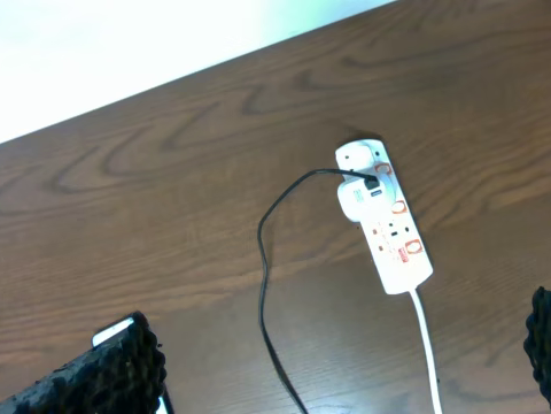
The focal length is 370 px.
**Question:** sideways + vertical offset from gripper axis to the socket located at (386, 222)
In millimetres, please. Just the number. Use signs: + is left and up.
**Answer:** [-69, -147]

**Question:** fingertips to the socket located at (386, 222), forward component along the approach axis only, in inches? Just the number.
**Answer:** 14.0

